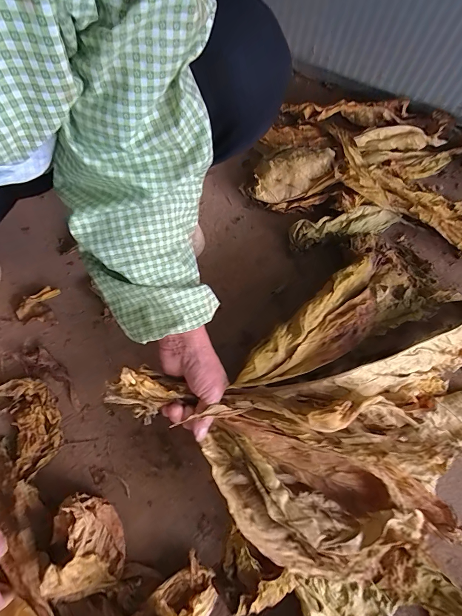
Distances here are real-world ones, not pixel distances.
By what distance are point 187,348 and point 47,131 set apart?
0.706 feet

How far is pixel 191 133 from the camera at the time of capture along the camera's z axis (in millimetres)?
248

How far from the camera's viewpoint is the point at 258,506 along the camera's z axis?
33.6 centimetres

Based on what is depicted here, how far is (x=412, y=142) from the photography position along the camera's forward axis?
2.090ft

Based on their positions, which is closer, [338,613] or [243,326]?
[338,613]

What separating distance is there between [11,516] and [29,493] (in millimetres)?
37

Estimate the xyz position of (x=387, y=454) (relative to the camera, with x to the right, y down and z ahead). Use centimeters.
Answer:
(16.3, 15.3, 33.2)

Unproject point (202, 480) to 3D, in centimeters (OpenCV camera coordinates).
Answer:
(-3.9, 23.6, 43.6)

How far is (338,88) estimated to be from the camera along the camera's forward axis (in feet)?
2.32

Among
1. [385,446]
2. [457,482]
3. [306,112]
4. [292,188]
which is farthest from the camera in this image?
[306,112]

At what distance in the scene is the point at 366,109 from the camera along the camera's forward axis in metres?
0.66

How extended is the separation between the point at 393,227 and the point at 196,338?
0.47 metres

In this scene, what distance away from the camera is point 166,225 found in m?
0.31

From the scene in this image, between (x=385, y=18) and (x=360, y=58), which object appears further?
(x=360, y=58)

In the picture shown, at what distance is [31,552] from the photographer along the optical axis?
0.36 meters

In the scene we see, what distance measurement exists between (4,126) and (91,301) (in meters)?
0.35

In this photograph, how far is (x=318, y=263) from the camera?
0.54 meters

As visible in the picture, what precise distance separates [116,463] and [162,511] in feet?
0.29

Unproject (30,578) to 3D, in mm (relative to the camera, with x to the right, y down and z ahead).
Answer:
(-218, 294, 347)

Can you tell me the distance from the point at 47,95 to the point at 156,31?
0.239 ft

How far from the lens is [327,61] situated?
2.264 feet

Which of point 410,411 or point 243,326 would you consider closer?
point 410,411

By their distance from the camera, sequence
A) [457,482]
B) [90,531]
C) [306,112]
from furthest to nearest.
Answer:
1. [306,112]
2. [457,482]
3. [90,531]
